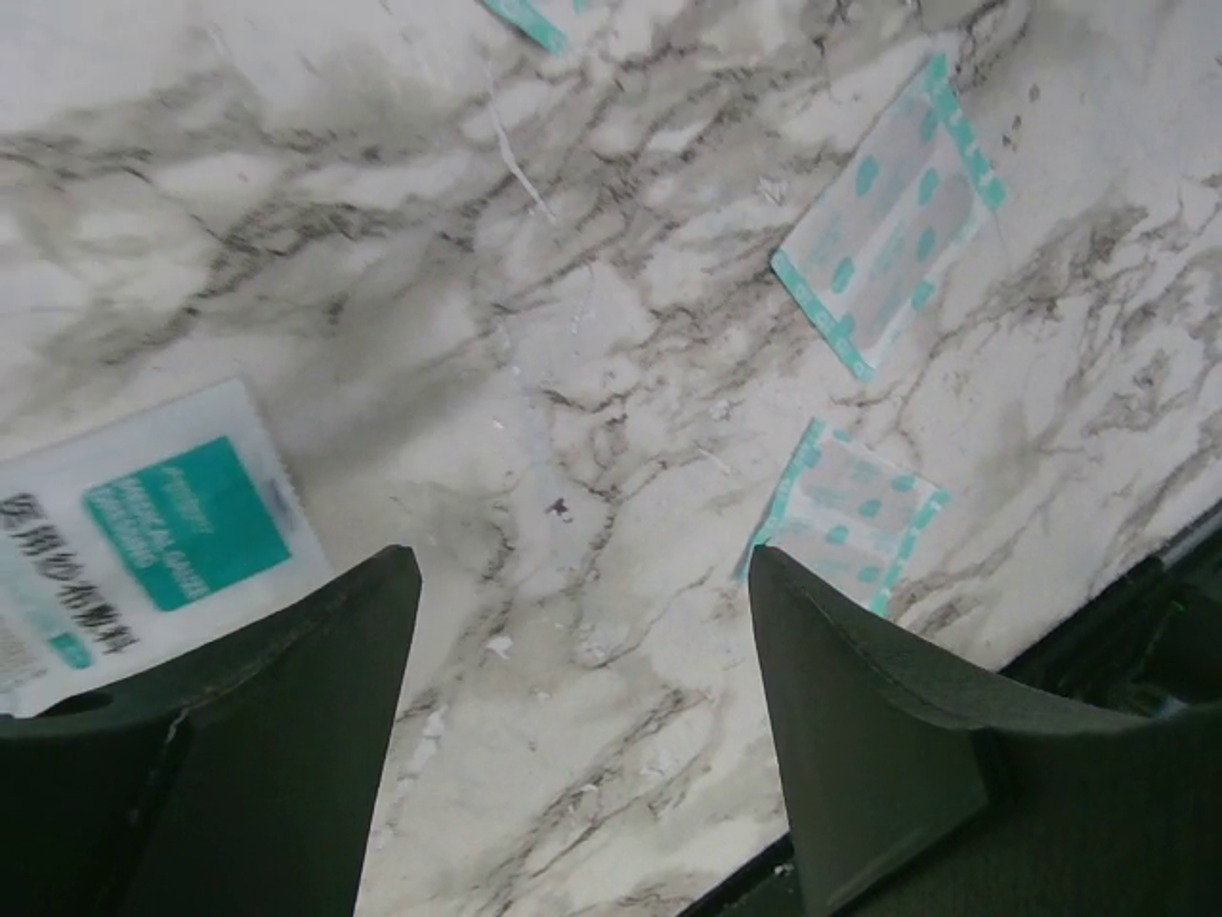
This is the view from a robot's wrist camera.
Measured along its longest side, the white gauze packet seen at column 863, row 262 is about 9.0 cm.
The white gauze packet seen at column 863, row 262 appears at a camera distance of 25.1 cm.
